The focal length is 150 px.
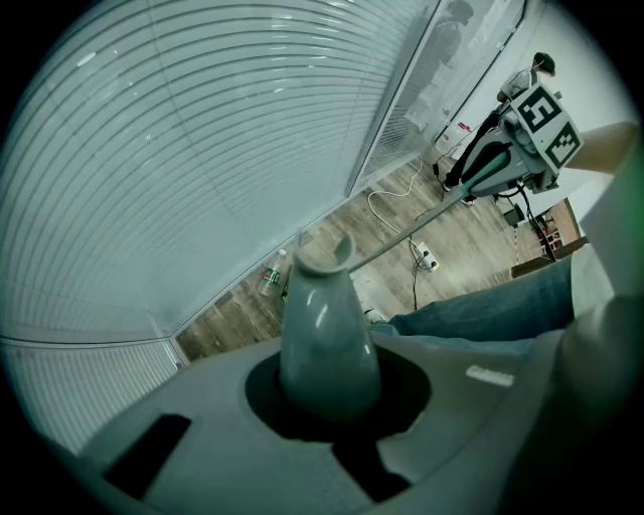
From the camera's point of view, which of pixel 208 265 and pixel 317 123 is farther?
pixel 208 265

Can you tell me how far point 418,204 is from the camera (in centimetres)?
105.2

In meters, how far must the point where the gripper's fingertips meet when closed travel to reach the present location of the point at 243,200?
0.409

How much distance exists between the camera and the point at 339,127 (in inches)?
15.55

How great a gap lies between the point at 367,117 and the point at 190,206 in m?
0.627

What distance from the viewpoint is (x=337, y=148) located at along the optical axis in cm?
48.5

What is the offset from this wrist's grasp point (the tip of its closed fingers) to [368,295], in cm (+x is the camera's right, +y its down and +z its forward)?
(22.1, 15.0, 64.3)

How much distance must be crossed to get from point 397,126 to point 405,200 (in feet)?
1.815

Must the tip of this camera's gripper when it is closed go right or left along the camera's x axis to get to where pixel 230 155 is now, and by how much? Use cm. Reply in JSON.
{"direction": "left", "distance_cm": 20.1}

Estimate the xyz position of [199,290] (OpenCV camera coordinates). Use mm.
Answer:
(-507, 140, 508)

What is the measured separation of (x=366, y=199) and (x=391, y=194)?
0.239 meters

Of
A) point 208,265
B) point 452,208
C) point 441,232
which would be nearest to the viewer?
point 208,265

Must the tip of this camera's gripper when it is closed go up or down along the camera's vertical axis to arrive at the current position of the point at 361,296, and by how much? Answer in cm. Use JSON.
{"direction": "down", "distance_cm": 15.2}

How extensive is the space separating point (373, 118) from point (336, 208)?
522 mm

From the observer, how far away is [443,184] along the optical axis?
1.247m

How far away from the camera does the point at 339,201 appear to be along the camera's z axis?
88.0cm

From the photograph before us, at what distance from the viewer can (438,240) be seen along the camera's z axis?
96.7 cm

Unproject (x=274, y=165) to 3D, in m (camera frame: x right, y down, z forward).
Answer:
(-0.134, -0.242, 0.359)

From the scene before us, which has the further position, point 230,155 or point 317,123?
point 317,123

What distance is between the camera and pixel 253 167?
31.6 cm

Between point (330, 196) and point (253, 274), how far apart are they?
563 millimetres

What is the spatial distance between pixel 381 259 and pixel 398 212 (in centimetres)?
40.3

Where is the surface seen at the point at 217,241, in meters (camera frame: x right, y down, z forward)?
(-0.332, -0.044, 0.415)

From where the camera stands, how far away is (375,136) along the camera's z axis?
51.3 centimetres

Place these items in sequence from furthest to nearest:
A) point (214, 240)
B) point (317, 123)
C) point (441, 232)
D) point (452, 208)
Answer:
point (452, 208)
point (441, 232)
point (214, 240)
point (317, 123)

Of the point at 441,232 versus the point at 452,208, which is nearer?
the point at 441,232

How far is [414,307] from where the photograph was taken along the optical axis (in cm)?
76.7
